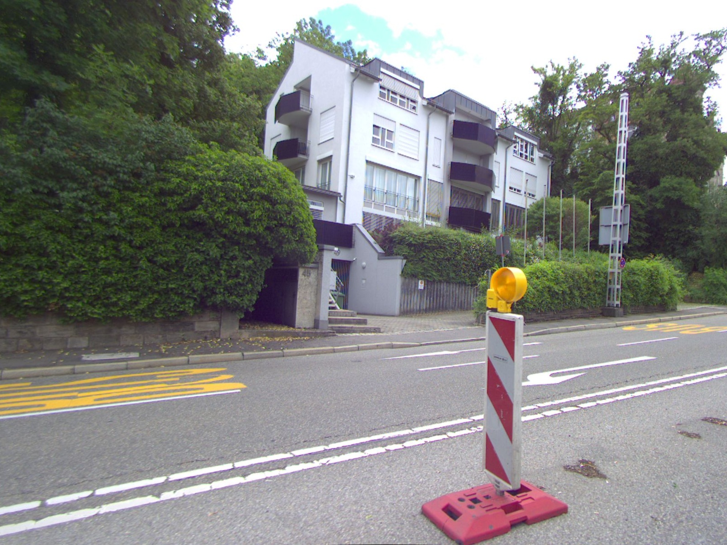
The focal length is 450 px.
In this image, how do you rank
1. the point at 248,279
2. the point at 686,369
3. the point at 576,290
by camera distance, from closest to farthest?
the point at 686,369 < the point at 248,279 < the point at 576,290

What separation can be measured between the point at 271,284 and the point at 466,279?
11577 mm

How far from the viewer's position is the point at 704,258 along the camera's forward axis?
32.9 meters

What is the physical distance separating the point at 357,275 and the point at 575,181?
74.5 ft

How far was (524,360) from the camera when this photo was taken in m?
8.08

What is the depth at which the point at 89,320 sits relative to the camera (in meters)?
9.40

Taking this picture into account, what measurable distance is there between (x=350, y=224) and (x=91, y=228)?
15.3 meters

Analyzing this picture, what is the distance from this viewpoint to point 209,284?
10064mm

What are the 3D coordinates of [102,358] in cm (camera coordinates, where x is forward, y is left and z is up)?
(835, 472, -149)

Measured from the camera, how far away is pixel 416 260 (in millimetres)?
20998

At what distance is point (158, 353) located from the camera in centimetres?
869

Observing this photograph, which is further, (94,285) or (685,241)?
(685,241)

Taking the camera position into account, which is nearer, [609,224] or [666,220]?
[609,224]

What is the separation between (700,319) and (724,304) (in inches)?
433

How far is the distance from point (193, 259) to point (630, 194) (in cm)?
3294

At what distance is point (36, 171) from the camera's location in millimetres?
8407

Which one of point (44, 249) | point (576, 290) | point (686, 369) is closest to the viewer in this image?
point (686, 369)

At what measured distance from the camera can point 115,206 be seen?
29.6 feet

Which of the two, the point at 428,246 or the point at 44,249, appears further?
the point at 428,246

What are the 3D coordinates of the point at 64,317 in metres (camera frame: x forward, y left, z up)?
(9.12, 5.88, -0.86)

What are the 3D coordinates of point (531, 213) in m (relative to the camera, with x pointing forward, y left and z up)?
(28.33, -10.84, 3.68)

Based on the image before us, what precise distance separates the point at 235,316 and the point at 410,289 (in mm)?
11291

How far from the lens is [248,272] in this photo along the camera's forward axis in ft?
34.3
